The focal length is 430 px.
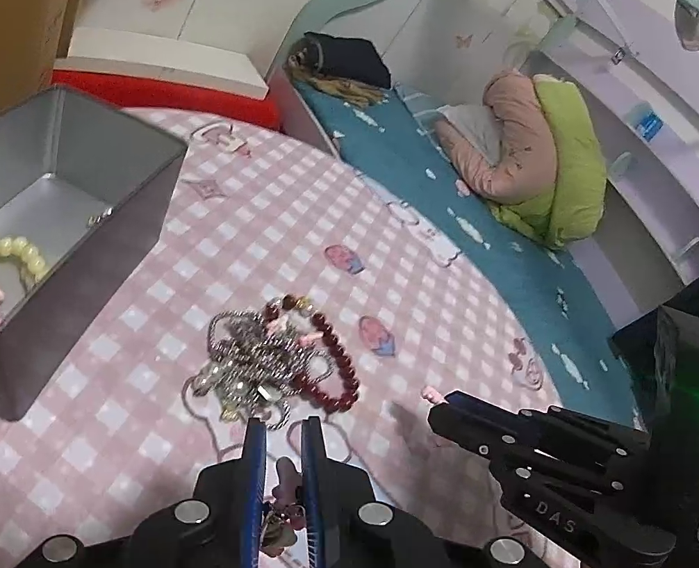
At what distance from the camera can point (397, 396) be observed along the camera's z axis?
0.26 meters

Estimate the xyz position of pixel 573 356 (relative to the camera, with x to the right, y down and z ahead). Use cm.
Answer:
(67.2, 19.7, 114.0)

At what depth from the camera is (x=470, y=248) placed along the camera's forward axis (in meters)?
1.18

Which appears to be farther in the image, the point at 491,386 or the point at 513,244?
the point at 513,244

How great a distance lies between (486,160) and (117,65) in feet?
4.16

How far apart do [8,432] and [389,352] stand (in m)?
0.23

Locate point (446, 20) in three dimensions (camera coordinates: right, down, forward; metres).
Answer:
(0.454, -1.136, 1.577)

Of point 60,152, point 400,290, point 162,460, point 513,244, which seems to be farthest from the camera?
point 513,244

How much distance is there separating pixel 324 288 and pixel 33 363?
0.19 metres

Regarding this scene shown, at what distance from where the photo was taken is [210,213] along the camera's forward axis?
27.6 centimetres

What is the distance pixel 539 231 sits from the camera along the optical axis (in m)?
1.52

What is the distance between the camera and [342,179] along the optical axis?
0.40m

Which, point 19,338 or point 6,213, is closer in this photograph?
point 19,338

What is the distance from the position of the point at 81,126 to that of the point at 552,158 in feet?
4.94

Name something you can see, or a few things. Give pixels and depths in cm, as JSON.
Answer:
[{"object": "small pinkish trinket", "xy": [285, 512], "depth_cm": 11.1}, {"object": "grey metal tin", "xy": [118, 247], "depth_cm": 17.0}]

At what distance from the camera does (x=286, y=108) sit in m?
1.40

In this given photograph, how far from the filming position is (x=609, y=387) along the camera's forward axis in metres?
1.18

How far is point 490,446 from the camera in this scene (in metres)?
0.20
